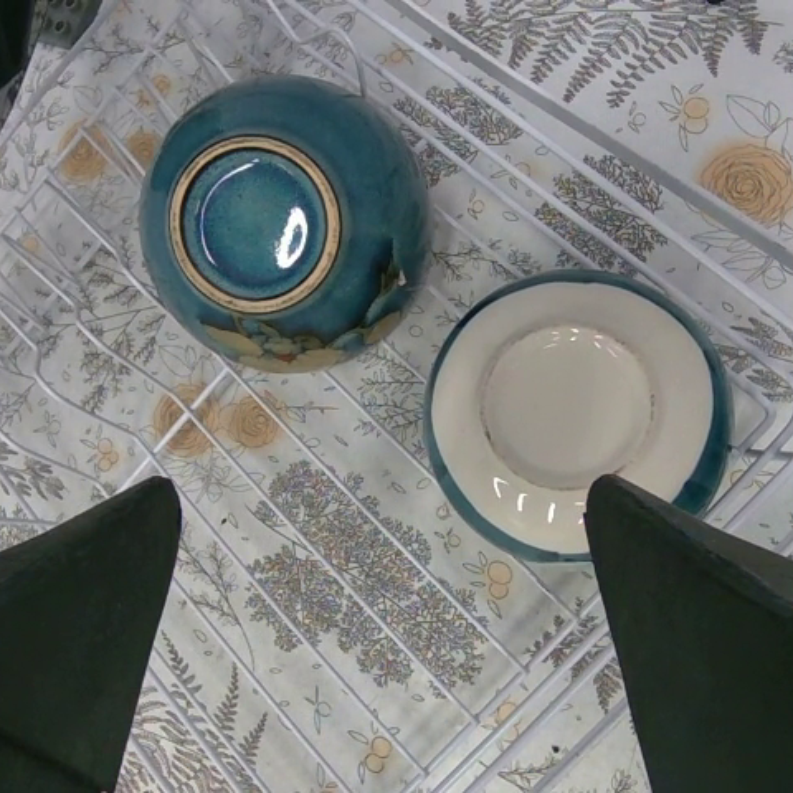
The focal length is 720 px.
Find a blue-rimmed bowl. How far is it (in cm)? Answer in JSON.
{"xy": [580, 395], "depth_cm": 22.9}
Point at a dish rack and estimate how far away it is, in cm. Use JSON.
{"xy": [55, 397], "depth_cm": 40.2}
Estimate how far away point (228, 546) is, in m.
0.358
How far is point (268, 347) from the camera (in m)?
0.272
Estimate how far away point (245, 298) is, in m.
0.254
